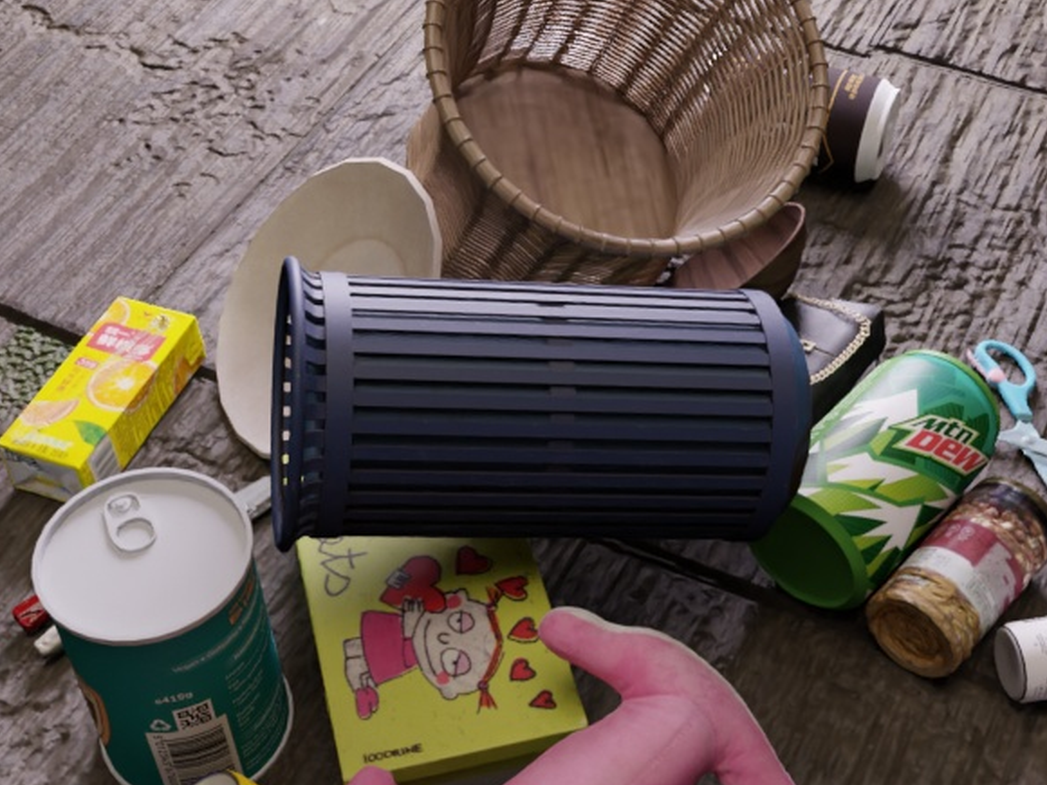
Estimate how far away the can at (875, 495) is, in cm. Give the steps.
Edge pixels: (972, 367), (776, 584)
Physical size ≈ 16.0 cm
Size in the image = √((972 - 776)² + (584 - 367)²) = 292 px
Focal length ≈ 1660 px
Distance = focal length · physical size / size in the image = 1660 · 16.0 / 292 = 91.0 cm
